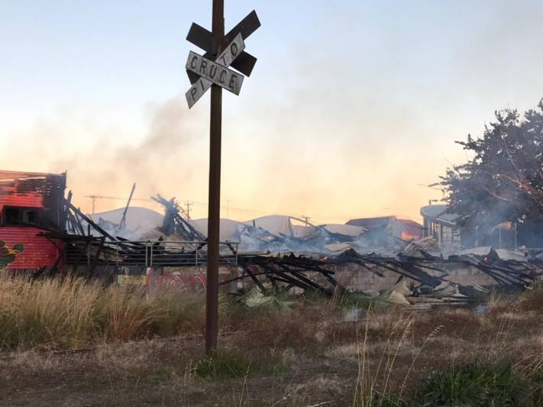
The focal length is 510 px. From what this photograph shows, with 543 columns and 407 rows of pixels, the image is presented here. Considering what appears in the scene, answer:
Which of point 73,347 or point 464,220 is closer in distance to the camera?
point 73,347

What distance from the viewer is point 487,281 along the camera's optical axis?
18561 mm

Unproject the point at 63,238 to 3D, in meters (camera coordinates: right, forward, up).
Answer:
(-6.39, 15.83, -1.08)

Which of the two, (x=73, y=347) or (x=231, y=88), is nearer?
(x=231, y=88)

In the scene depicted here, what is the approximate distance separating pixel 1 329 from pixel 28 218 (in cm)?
1000

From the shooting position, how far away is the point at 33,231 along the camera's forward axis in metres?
16.2

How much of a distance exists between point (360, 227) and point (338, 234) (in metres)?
8.37

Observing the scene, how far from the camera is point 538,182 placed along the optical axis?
2781 cm

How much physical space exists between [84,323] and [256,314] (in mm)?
3965

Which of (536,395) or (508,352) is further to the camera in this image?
(508,352)

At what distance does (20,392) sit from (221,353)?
7.20ft

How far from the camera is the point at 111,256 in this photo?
1506 cm

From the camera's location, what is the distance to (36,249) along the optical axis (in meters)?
16.3

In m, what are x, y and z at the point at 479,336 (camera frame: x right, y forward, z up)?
(3.57, 8.80, -2.28)

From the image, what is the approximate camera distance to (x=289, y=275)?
14.8m

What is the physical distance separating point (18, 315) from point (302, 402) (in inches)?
189

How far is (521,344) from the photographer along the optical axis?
7.66 meters

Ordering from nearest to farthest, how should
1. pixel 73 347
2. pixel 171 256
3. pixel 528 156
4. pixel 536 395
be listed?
pixel 536 395, pixel 73 347, pixel 171 256, pixel 528 156

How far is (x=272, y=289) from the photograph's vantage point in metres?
13.5

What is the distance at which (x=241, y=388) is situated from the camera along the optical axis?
17.9 ft

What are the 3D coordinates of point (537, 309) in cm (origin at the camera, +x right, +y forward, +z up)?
(649, 1256, -259)

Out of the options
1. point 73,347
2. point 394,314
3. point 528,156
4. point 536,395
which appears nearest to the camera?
point 536,395

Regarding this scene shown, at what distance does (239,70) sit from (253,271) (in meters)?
8.91
